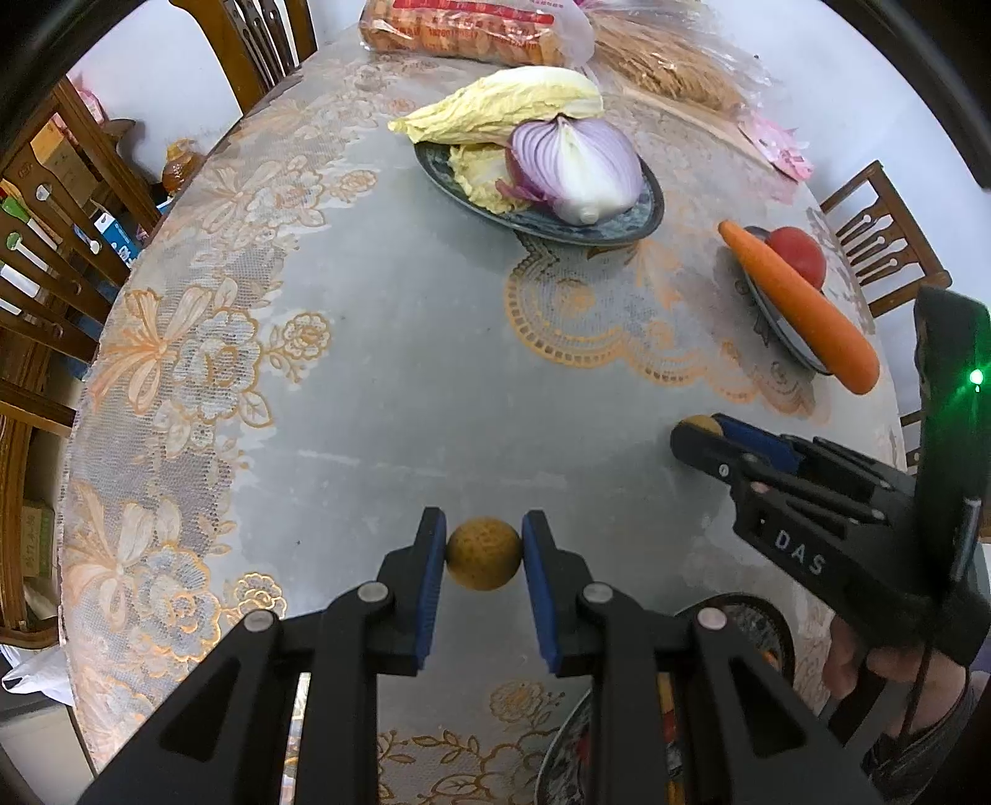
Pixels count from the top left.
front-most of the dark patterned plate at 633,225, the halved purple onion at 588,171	halved purple onion
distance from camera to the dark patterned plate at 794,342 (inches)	8.8
